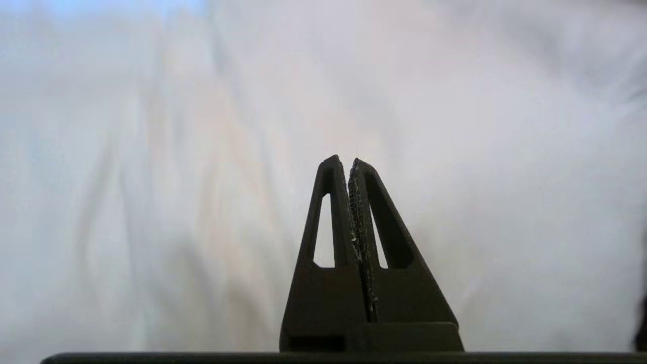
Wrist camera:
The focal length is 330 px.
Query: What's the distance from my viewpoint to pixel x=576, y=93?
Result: about 13.5 inches
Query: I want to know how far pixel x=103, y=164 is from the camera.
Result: about 10.4 inches
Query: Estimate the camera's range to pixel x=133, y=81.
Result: about 13.2 inches
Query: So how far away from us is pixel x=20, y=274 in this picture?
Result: about 8.7 inches
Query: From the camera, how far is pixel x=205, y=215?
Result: about 9.5 inches
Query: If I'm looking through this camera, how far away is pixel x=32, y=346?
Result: about 8.4 inches
